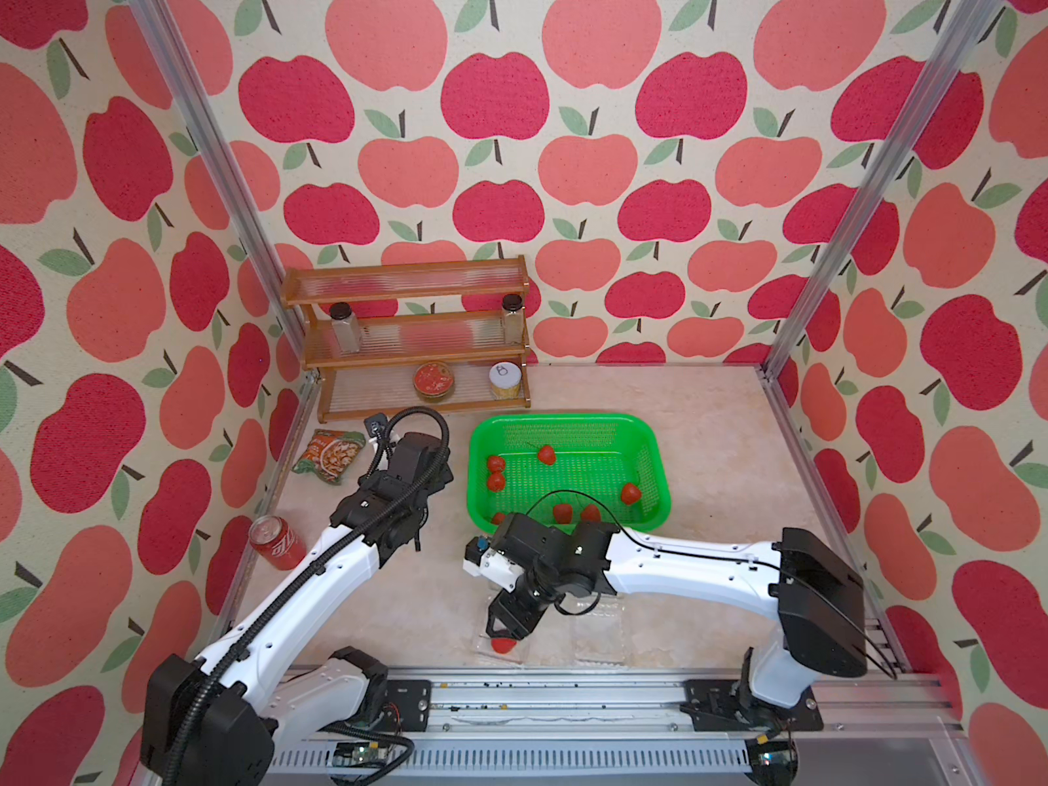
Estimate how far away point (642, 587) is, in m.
0.54
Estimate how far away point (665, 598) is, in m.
0.87
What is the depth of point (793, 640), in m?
0.45
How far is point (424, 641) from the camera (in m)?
0.82
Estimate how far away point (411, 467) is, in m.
0.59
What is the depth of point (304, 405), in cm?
121.8
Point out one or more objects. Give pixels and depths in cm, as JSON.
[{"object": "yellow pull-tab can", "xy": [505, 378], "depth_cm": 112.5}, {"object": "aluminium front rail", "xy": [533, 728], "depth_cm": 74.1}, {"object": "wooden three-tier shelf", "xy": [414, 336], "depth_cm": 118.4}, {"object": "red round tin", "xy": [432, 382], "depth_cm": 114.0}, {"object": "soup seasoning packet", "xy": [330, 454], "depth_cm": 104.2}]
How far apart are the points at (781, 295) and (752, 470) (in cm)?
41.2
